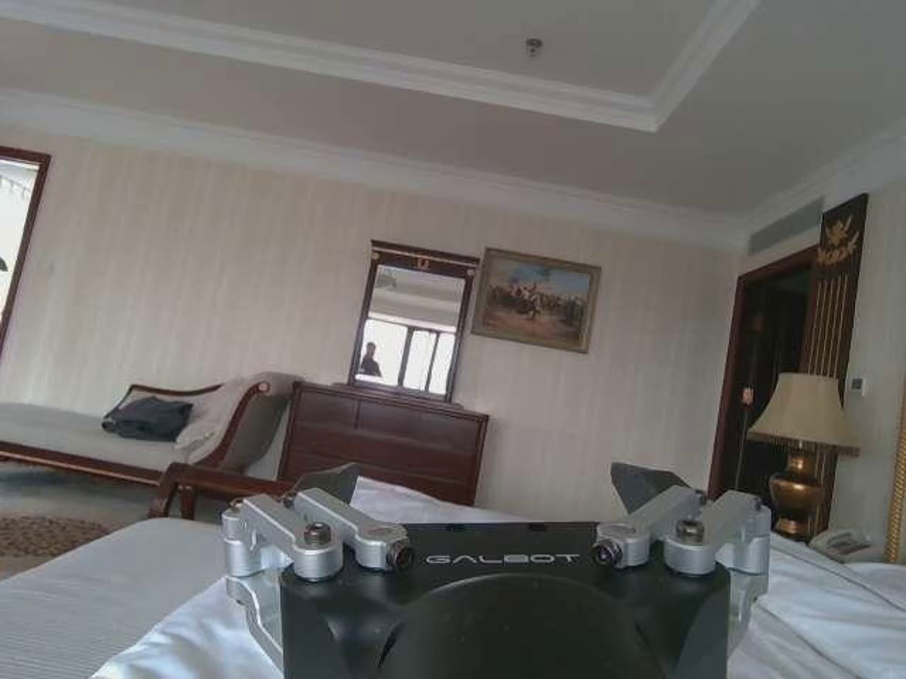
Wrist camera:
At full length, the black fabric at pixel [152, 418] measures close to 0.45 m.
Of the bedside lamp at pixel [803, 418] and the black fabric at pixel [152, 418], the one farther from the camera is the black fabric.
